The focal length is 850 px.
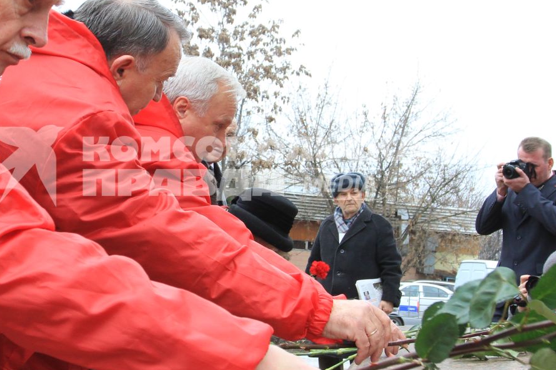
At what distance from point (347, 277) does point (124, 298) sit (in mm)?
5325

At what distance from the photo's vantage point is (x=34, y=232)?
4.29 ft

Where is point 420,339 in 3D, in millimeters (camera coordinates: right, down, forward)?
(227, 247, 1390)

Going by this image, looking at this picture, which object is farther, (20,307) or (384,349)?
(384,349)

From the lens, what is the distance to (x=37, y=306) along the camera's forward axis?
4.20 feet

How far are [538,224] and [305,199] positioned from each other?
30527 millimetres

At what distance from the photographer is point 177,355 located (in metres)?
1.34

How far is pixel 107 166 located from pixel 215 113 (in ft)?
4.73

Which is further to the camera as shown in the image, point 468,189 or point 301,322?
point 468,189

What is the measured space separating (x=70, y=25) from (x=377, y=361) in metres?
1.23

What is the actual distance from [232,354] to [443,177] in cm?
2732

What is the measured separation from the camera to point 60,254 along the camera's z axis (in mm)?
1306

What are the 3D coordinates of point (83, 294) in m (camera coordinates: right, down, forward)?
(-0.30, 0.17, 1.30)

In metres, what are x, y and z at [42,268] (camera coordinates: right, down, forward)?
(-0.36, 0.13, 1.28)

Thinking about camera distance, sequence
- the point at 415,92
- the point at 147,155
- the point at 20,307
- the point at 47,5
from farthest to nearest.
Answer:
1. the point at 415,92
2. the point at 147,155
3. the point at 47,5
4. the point at 20,307

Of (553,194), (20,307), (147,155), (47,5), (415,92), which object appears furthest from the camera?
(415,92)

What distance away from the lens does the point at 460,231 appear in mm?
35169

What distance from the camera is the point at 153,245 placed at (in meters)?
2.10

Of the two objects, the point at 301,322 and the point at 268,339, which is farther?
the point at 301,322

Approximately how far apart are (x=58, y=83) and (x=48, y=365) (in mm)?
1032

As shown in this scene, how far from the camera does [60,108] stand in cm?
209

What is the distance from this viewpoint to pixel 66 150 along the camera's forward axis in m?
2.04

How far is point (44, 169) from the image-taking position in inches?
79.6
